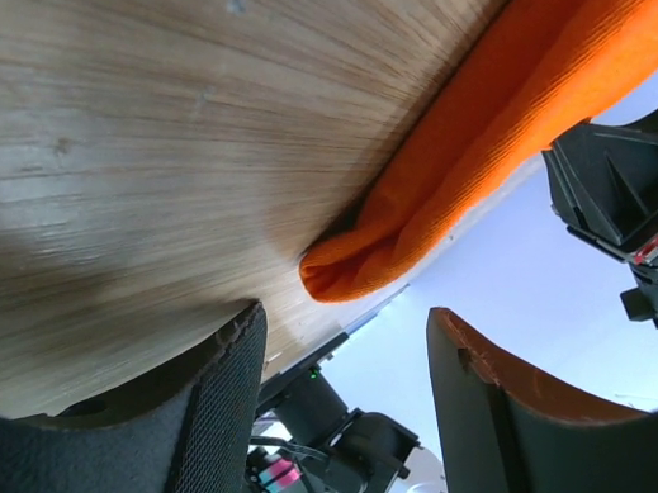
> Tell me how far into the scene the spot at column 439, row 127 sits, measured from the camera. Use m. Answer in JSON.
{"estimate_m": 0.10}
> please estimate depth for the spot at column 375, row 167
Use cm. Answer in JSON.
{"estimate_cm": 12}
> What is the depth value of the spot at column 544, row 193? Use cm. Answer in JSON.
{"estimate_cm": 64}
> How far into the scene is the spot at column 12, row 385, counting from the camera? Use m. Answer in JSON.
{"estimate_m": 0.08}
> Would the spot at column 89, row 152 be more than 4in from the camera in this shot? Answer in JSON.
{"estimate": false}
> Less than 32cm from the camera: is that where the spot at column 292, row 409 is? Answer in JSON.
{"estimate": false}
